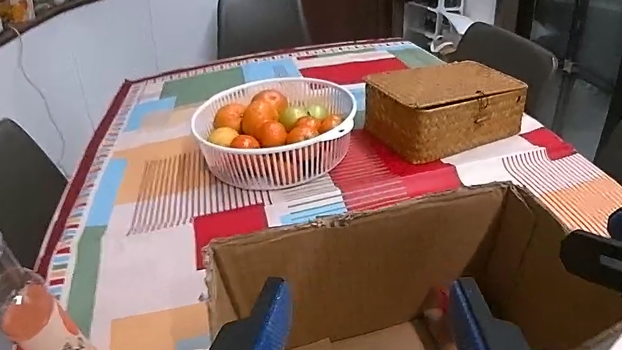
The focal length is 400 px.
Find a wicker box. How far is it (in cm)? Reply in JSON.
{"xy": [429, 113], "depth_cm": 55.1}
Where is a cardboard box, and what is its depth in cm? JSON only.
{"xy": [361, 276], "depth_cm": 30.1}
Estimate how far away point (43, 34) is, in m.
1.134
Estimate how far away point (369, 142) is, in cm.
65.0
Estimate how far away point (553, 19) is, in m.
1.635
